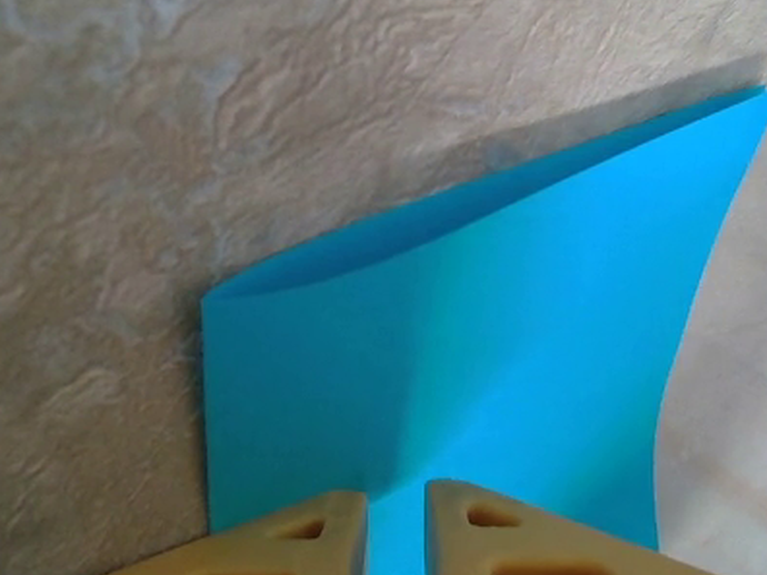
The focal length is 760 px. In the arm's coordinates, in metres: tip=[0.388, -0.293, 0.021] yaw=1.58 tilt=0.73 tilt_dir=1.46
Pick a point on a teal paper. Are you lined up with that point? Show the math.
Teal paper: pixel (481, 332)
Where the gripper would land if lowered vertically: (377, 505)
Offset right in the image ≈ 0.016 m
Offset up in the image ≈ 0.020 m
Image right, in the arm's axes = (cos(yaw), sin(yaw)) = (cos(1.58), sin(1.58)) = (-0.009, 1.000)
Image up, in the arm's axes = (-sin(yaw), cos(yaw)) = (-1.000, -0.009)
Move = offset right · image right + offset up · image up = 0.016 · (-0.009, 1.000) + 0.020 · (-1.000, -0.009) = (-0.020, 0.016) m
New position = tip + move = (0.388, -0.293) + (-0.020, 0.016) = (0.368, -0.277) m
Length of the move = √((-0.020)² + 0.016²) = 0.026 m
Lined up (within 0.02 m)? 0.026 ≥ 0.02, so no
